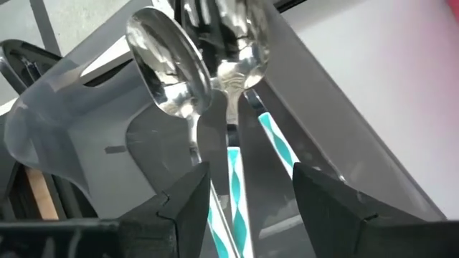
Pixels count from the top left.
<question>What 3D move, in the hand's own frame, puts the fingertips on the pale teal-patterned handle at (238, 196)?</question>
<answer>6 mm to the left, 22 mm down, 12 mm forward.</answer>
